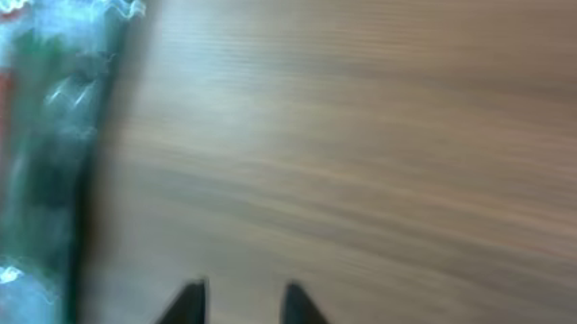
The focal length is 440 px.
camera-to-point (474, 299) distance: 167 mm
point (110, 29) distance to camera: 210 mm
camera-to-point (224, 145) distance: 201 mm
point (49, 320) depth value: 230 mm
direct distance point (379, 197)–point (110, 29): 152 mm
